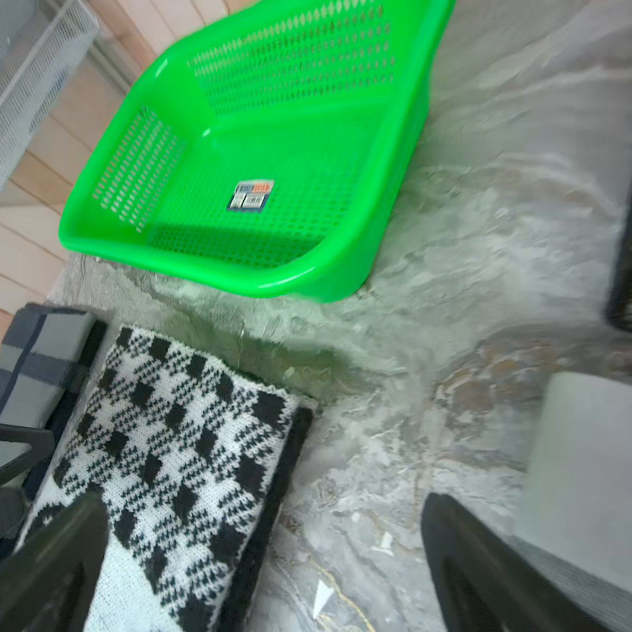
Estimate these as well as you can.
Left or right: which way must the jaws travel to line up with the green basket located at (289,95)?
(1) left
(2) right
2
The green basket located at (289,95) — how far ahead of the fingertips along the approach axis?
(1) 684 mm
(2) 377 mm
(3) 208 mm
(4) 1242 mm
2
